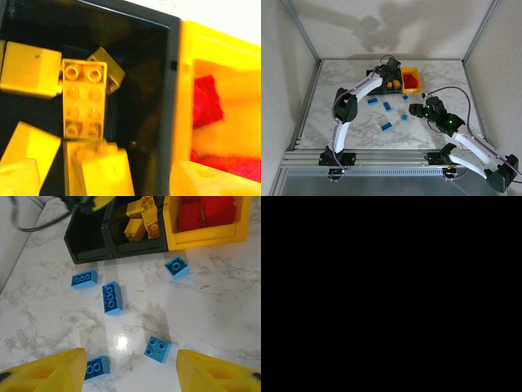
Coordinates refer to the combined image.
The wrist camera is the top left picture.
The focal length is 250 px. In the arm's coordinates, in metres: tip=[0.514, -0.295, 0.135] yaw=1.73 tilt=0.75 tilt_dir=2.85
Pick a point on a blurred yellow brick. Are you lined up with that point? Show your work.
Blurred yellow brick: pixel (104, 186)
Going straight down, the gripper lands at: (58, 153)
Error right in the image ≈ 0.025 m
Error up in the image ≈ -0.019 m
Image right, in the arm's axes = (cos(yaw), sin(yaw)) = (cos(1.73), sin(1.73)) = (-0.159, 0.987)
Image up, in the arm's axes = (-sin(yaw), cos(yaw)) = (-0.987, -0.159)
Move = error right × image right + error up × image up = 0.025 × (-0.159, 0.987) + (-0.019) × (-0.987, -0.159) = (0.015, 0.028) m
Goal = tip + move = (0.514, -0.295) + (0.015, 0.028) = (0.529, -0.267) m
Distance to move = √(0.015² + 0.028²) = 0.032 m
Lined up (within 0.02 m)? 0.032 ≥ 0.02, so no
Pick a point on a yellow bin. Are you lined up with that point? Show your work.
Yellow bin: pixel (256, 104)
Going straight down, the gripper lands at: (58, 153)
Error right in the image ≈ 0.176 m
Error up in the image ≈ 0.043 m
Image right, in the arm's axes = (cos(yaw), sin(yaw)) = (cos(1.73), sin(1.73)) = (-0.159, 0.987)
Image up, in the arm's axes = (-sin(yaw), cos(yaw)) = (-0.987, -0.159)
Move = error right × image right + error up × image up = 0.176 × (-0.159, 0.987) + 0.043 × (-0.987, -0.159) = (-0.070, 0.167) m
Goal = tip + move = (0.514, -0.295) + (-0.070, 0.167) = (0.444, -0.128) m
Distance to move = √((-0.070)² + 0.167²) = 0.181 m
Lined up (within 0.02 m)? 0.181 ≥ 0.02, so no
